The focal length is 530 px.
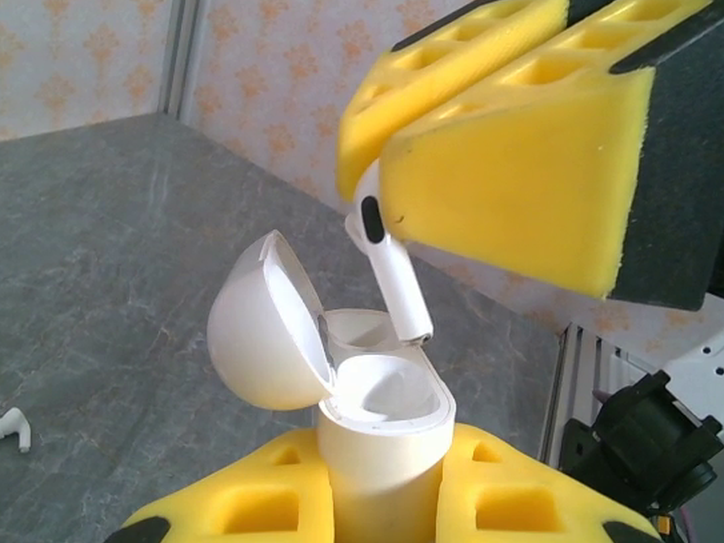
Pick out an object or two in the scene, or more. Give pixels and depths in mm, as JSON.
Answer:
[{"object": "white earbud", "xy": [392, 264], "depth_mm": 83}, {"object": "open charging case", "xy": [363, 412], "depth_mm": 76}]

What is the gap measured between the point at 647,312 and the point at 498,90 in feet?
2.401

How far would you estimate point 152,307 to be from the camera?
1.640 ft

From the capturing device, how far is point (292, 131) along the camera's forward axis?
2.697ft

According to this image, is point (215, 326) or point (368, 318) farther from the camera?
point (368, 318)

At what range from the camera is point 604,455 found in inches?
17.48

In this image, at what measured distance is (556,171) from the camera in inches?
2.83

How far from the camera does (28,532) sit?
1.049ft

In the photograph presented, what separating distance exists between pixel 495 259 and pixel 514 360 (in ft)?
1.926

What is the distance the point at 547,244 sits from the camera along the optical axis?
7.7 cm

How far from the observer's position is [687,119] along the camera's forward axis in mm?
73

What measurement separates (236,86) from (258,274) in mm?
831

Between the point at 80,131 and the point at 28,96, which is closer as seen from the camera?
the point at 28,96

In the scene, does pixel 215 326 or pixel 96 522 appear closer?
pixel 215 326

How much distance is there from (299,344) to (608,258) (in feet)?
0.154

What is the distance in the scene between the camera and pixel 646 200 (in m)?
0.076

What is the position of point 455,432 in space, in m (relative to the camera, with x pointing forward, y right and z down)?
(0.084, 0.015, 0.026)

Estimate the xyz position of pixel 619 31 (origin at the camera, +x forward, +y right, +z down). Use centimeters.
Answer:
(8.1, 4.1, -3.8)
